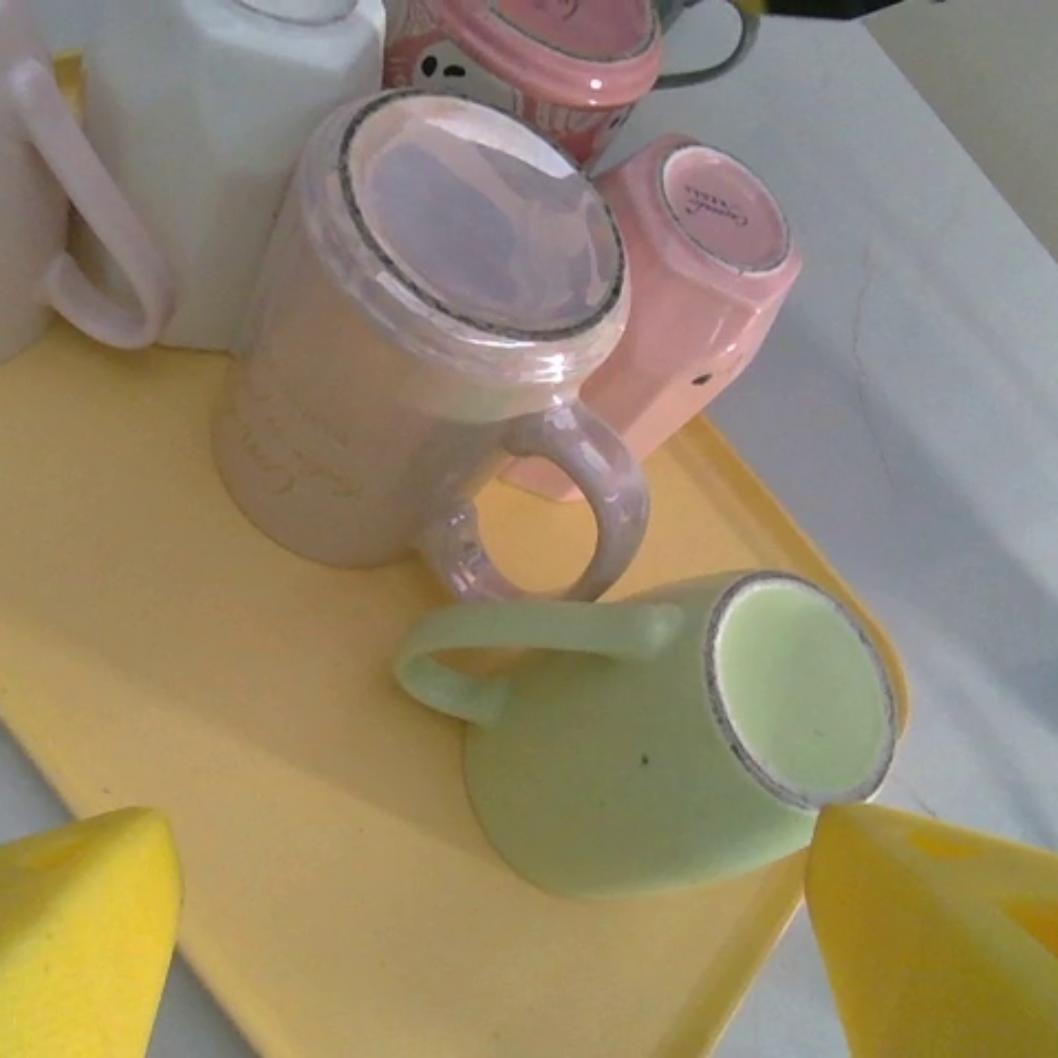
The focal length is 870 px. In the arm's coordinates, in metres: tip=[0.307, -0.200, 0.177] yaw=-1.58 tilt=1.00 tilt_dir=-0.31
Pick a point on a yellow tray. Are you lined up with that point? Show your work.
Yellow tray: at (104, 662)
Going straight down, the gripper lands at: (234, 928)
Error right in the picture ≈ -0.044 m
Error up in the picture ≈ 0.065 m
Picture right, in the arm's axes = (cos(yaw), sin(yaw)) = (cos(-1.58), sin(-1.58)) = (-0.009, -1.000)
Picture up, in the arm's axes = (-sin(yaw), cos(yaw)) = (1.000, -0.009)
Move = error right * picture right + error up * picture up = -0.044 * (-0.009, -1.000) + 0.065 * (1.000, -0.009) = (0.065, 0.043) m
Goal = tip + move = (0.307, -0.200) + (0.065, 0.043) = (0.372, -0.157) m
Distance to move = sqrt(0.065^2 + 0.043^2) = 0.078 m
Lined up (within 0.02 m)? 0.078 >= 0.02, so no
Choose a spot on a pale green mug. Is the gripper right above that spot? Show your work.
Pale green mug: at (679, 739)
Going straight down, the gripper lands at: (234, 928)
Error right in the picture ≈ 0.082 m
Error up in the picture ≈ 0.038 m
Picture right, in the arm's axes = (cos(yaw), sin(yaw)) = (cos(-1.58), sin(-1.58)) = (-0.009, -1.000)
Picture up, in the arm's axes = (-sin(yaw), cos(yaw)) = (1.000, -0.009)
Move = error right * picture right + error up * picture up = 0.082 * (-0.009, -1.000) + 0.038 * (1.000, -0.009) = (0.037, -0.082) m
Goal = tip + move = (0.307, -0.200) + (0.037, -0.082) = (0.344, -0.282) m
Distance to move = sqrt(0.037^2 + (-0.082)^2) = 0.090 m
Lined up (within 0.02 m)? 0.090 >= 0.02, so no
